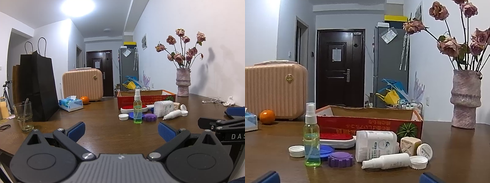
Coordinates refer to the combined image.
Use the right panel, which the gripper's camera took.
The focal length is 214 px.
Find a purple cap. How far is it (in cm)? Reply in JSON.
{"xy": [340, 159], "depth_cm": 43.0}
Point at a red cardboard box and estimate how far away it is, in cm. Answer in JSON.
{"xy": [370, 120], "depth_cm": 58.3}
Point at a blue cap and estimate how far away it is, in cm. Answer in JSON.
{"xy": [326, 152], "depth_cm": 47.7}
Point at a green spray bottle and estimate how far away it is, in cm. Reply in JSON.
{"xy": [311, 135], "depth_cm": 41.4}
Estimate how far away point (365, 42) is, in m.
4.94
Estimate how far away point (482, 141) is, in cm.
60.4
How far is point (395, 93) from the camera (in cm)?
300.5
